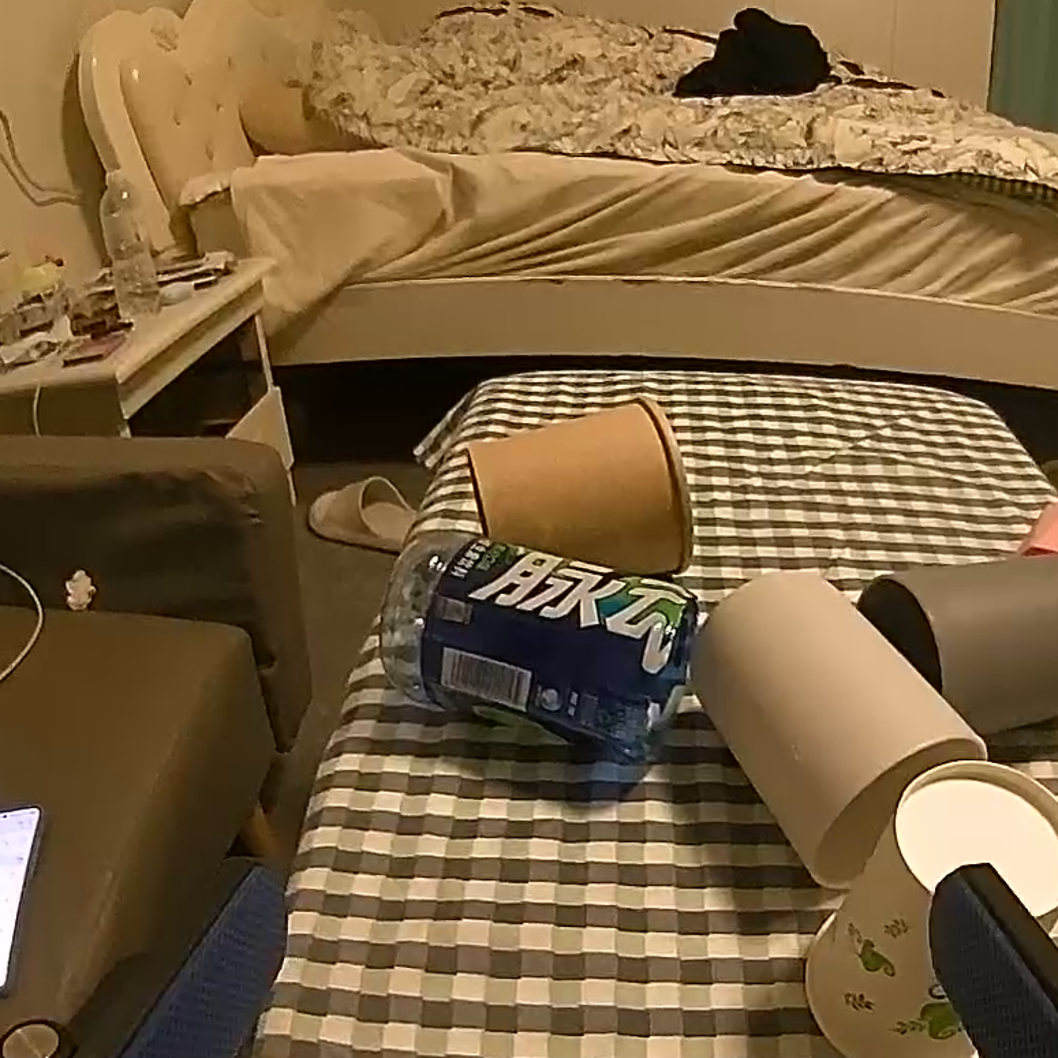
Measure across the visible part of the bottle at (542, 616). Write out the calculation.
Real size ≈ 6.2 cm
Edges: (513, 721), (559, 557)
Size in pixels = √((559 − 513)² + (721 − 557)²) = 170 px
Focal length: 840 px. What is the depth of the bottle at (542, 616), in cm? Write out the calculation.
Depth = focal length × real size ÷ size in pixels = 840 × 6.2 ÷ 170 = 30.6 cm
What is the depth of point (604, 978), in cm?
24.9
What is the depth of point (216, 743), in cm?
68.1
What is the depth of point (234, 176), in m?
1.219
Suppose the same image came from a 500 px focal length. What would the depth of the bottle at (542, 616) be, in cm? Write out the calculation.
Depth = focal length × real size ÷ size in pixels = 500 × 6.2 ÷ 170 = 18.2 cm
